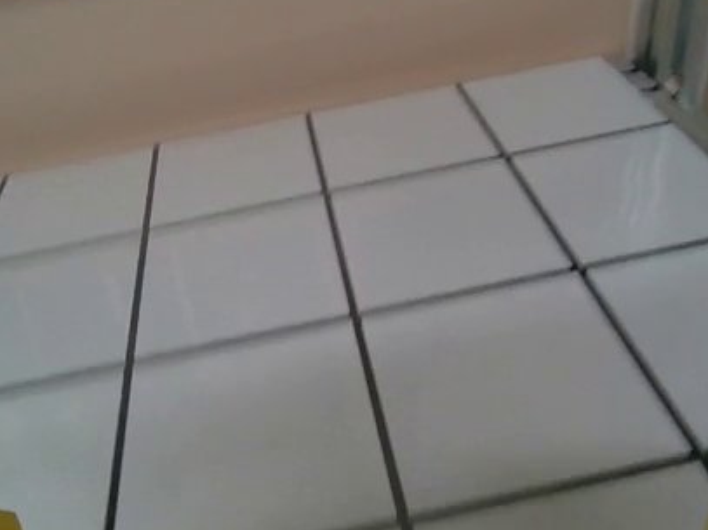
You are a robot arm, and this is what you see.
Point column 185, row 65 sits 0.45 metres from the camera.
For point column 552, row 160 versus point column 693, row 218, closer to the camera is point column 693, row 218.
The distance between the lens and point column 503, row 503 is 0.22 metres.
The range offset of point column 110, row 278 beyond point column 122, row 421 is 0.07 metres.
